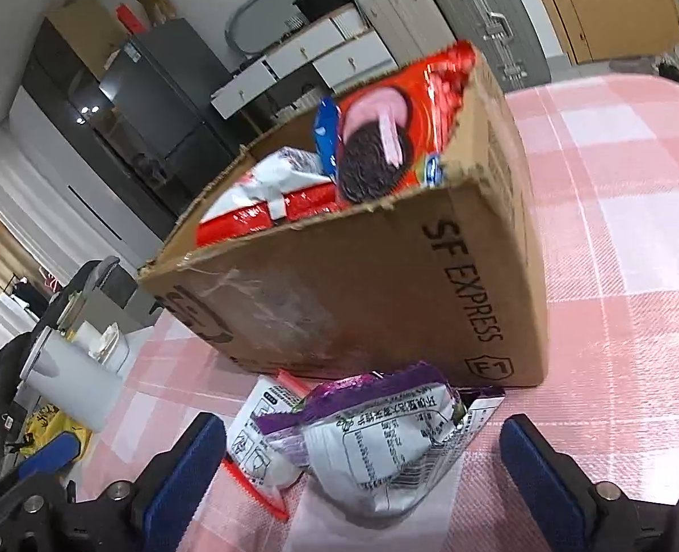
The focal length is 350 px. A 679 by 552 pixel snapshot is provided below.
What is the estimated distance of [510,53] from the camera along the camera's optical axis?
1394 millimetres

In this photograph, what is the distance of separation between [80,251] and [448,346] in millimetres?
3963

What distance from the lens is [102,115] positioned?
2.231 m

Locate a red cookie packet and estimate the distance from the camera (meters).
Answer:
[392,118], 0.119 meters

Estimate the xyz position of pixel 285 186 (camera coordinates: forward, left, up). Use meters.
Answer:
(0.205, 0.032, 0.054)

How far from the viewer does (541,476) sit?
0.073 m

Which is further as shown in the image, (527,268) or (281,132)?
(281,132)

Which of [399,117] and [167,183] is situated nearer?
[399,117]

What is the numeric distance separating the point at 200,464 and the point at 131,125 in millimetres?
2974

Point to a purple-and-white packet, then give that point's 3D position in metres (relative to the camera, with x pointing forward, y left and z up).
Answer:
(380, 442), at (0.100, -0.013, -0.052)

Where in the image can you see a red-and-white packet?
(255, 442)

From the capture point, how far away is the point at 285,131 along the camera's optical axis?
29.0cm

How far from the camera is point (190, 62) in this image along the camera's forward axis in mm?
2036

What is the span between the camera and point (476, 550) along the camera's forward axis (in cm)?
10.0

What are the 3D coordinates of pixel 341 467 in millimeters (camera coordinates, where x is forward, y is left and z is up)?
(105, 0, -64)

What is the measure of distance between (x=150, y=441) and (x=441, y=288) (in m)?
0.335

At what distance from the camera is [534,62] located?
1.385 m

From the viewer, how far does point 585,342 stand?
0.449 ft

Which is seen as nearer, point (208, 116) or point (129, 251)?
point (208, 116)

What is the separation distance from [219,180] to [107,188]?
11.133 ft

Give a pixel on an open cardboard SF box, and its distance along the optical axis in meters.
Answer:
(374,300), 0.124 meters
